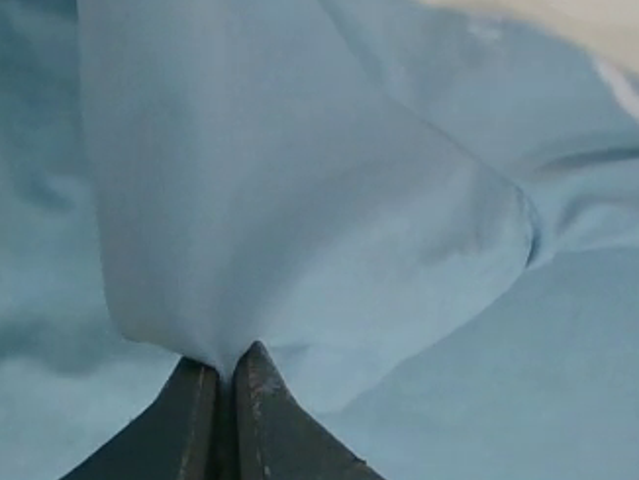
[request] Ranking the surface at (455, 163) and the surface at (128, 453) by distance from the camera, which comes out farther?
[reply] The surface at (455, 163)
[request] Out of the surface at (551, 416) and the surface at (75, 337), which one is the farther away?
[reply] The surface at (551, 416)
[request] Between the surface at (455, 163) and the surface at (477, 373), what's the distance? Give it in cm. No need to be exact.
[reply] 10 cm
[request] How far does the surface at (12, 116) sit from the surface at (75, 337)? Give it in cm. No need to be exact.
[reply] 8 cm
